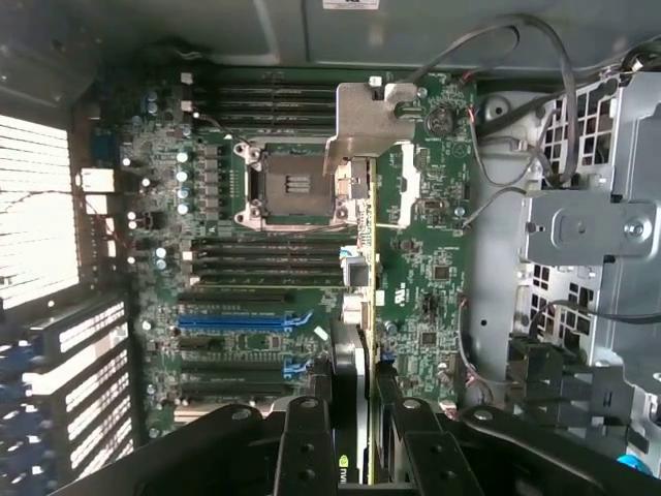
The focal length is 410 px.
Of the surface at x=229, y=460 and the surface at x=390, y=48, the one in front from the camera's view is the surface at x=229, y=460.
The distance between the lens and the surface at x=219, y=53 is 31cm.
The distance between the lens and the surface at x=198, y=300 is 34cm.
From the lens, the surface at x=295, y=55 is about 30cm away.
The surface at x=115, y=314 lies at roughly 32cm from the camera.
